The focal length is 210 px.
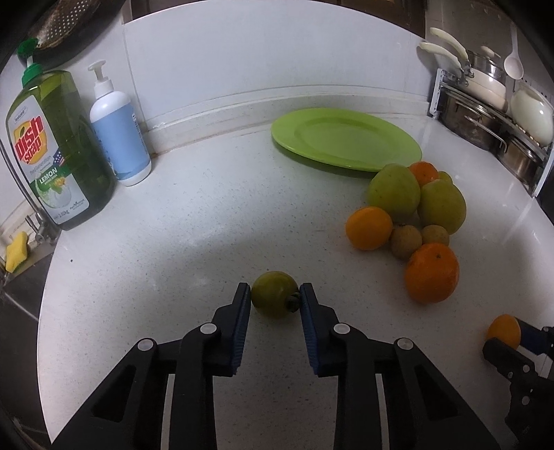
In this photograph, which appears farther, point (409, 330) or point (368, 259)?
point (368, 259)

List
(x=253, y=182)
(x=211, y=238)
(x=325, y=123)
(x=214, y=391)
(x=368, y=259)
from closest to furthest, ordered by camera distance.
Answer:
(x=214, y=391), (x=368, y=259), (x=211, y=238), (x=253, y=182), (x=325, y=123)

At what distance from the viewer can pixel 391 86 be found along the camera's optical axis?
1.210 ft

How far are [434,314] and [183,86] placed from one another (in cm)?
41.4

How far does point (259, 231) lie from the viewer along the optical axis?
17.7 cm

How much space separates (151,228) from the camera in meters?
0.19

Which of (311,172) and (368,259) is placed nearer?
(368,259)

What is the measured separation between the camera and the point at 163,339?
11.8 centimetres

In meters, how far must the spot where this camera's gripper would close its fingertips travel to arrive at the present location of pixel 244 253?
0.04

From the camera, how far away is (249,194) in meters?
0.21

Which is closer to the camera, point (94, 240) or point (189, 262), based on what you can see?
point (189, 262)

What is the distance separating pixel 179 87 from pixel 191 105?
0.131 feet

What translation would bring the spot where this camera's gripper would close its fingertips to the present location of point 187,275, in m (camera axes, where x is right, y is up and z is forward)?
(-0.067, 0.004, 0.022)

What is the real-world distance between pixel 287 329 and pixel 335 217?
10.6 centimetres

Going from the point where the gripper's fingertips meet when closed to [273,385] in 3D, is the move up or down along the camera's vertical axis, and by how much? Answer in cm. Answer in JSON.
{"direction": "down", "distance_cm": 5.1}

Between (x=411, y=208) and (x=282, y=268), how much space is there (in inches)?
4.60

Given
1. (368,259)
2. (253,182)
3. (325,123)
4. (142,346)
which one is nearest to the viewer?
(142,346)

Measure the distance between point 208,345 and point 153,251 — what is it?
0.443 feet

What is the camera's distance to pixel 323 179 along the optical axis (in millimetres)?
221

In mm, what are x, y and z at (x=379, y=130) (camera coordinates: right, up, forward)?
(175, 175, 293)

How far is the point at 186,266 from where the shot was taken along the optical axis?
15.8 centimetres

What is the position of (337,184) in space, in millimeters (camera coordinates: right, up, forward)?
(67, 54, 215)

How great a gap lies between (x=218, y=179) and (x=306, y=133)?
0.502ft

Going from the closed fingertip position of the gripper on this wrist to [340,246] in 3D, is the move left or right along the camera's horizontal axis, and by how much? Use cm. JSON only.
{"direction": "right", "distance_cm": 5.2}

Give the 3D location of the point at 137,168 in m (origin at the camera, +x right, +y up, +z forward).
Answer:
(-0.185, 0.091, 0.233)

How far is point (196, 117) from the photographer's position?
0.29m

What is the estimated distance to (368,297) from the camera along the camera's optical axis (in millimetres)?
132
